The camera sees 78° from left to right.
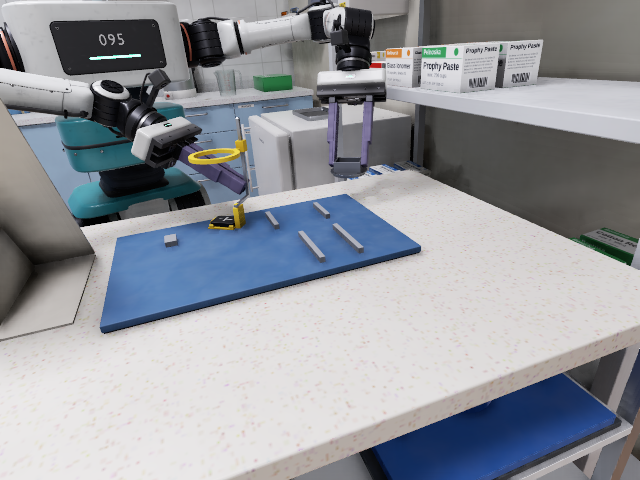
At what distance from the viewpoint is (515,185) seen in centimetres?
122.5

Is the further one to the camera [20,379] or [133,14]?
[133,14]

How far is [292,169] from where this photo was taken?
154.9 cm

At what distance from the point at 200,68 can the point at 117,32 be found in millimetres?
2222

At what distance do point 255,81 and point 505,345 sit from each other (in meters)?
2.774

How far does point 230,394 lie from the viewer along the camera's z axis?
356 millimetres

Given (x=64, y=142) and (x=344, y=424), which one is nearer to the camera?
(x=344, y=424)

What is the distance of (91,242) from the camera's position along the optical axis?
0.676 meters

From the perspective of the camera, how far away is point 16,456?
0.313 metres

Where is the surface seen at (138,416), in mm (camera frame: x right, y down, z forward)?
(-156, 152, 340)

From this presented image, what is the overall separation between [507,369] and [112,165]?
886 mm

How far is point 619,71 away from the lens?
879 mm

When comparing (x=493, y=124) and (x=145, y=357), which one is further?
(x=493, y=124)

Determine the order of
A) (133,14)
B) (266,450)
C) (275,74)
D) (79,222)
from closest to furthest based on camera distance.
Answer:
(266,450), (133,14), (79,222), (275,74)

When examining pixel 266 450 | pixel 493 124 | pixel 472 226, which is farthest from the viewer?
pixel 493 124

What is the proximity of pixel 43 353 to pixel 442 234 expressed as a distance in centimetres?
54.2

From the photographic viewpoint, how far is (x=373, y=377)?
36.3cm

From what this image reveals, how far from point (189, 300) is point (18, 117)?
2404mm

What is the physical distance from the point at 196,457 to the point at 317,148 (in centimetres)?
134.4

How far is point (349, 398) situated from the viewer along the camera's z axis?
0.344m

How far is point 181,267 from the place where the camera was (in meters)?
0.551

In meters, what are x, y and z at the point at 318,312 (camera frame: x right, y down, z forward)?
(-0.002, 0.084, 0.458)

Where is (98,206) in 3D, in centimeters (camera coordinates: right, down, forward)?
(-55.7, -8.4, 99.3)
